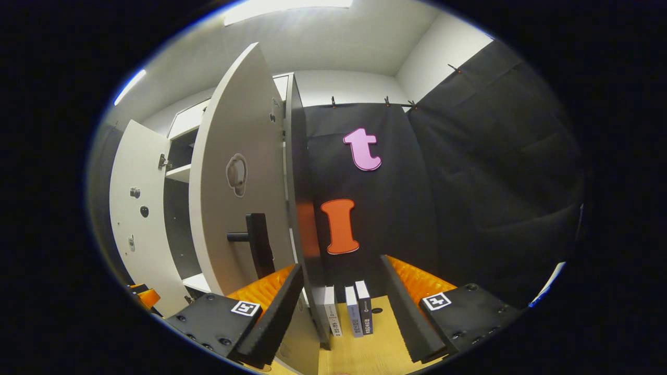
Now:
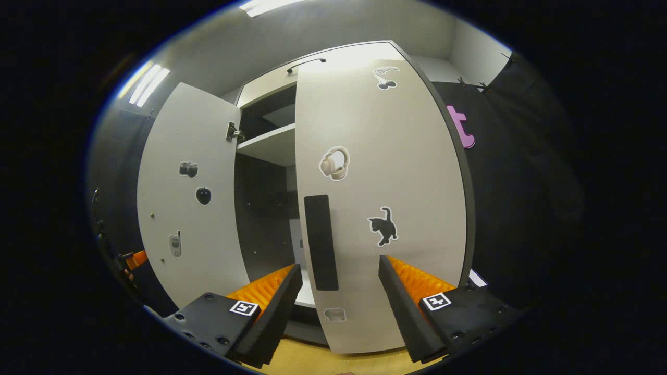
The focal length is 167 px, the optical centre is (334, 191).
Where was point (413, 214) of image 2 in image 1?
hidden
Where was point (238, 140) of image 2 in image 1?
[167, 169]
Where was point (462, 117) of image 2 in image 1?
[372, 140]
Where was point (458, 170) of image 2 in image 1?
[278, 202]
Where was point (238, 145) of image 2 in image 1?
[166, 172]
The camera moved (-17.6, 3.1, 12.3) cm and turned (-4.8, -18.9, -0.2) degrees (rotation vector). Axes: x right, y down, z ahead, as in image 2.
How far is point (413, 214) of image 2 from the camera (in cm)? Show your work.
Same point in image 1: hidden, so can't triangulate
Depth by eye ~ 20.0 cm
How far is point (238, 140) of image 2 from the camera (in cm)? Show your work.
Same point in image 1: (167, 169)
Lens distortion: too large to triangulate
Depth by eye ~ 41.1 cm
